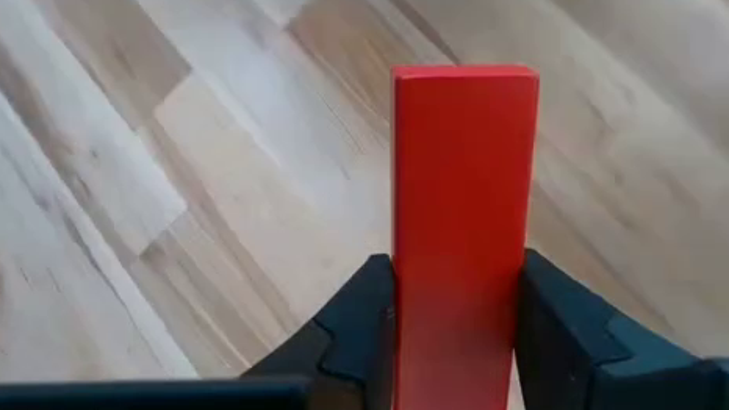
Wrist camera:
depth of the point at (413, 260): 9.2 cm
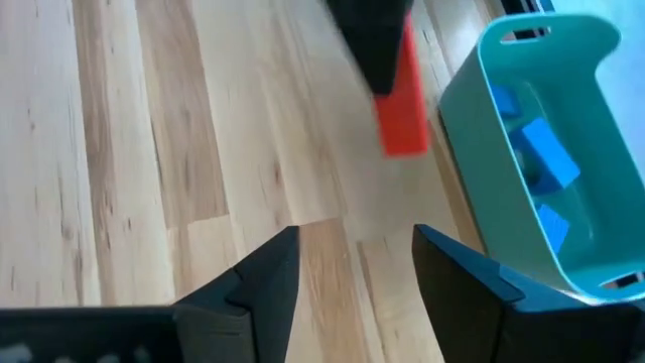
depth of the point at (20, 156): 21.9 cm
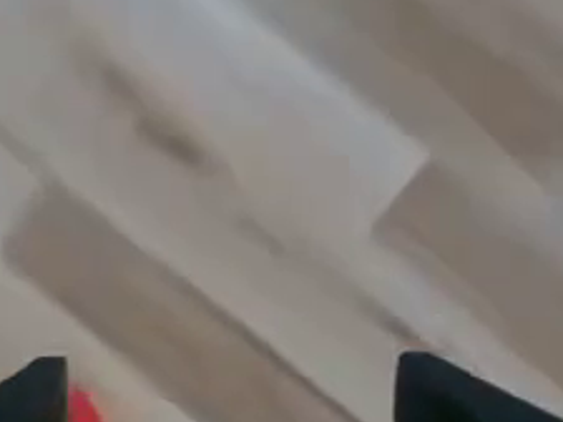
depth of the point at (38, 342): 31.5 cm
